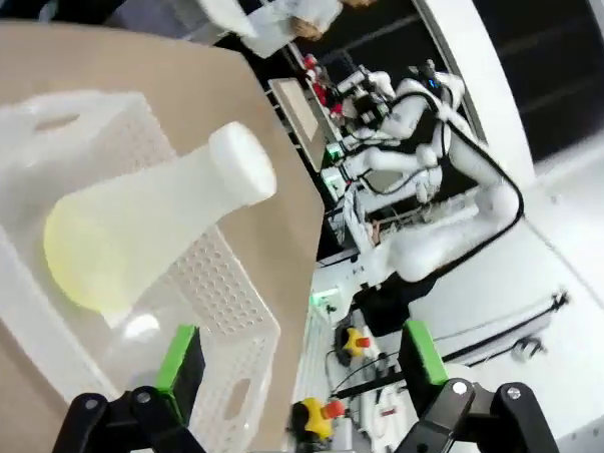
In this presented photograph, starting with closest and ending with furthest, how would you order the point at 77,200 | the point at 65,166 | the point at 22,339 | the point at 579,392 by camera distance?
the point at 22,339, the point at 77,200, the point at 65,166, the point at 579,392

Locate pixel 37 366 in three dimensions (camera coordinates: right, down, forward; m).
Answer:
(-0.172, 0.090, 0.179)

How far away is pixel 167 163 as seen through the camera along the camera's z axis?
22.1 cm

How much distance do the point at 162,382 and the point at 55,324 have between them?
3.72 inches

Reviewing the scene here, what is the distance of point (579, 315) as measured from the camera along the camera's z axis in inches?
84.20

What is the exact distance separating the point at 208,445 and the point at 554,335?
2.814 metres

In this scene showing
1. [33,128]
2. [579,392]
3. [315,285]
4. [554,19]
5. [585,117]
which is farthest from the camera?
[585,117]

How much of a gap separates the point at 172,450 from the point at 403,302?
111.01 inches

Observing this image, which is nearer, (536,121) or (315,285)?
(315,285)

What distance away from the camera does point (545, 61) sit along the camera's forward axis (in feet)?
11.780

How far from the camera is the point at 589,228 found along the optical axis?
9.225ft

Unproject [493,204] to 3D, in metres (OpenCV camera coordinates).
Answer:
(0.555, -0.064, 0.955)

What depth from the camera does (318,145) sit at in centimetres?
246.5

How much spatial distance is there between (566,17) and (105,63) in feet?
17.240

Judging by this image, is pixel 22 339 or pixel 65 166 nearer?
pixel 22 339

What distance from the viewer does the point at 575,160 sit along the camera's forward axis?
13.129ft

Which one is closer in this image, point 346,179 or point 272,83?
point 272,83

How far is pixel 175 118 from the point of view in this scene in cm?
50.4

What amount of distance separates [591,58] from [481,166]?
15.248ft

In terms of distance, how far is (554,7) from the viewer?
10.462ft

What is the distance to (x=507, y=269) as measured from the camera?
3.194m

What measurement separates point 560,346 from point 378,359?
1.758 metres

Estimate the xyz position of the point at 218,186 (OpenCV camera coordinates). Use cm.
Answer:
(-4.9, -2.3, 20.8)
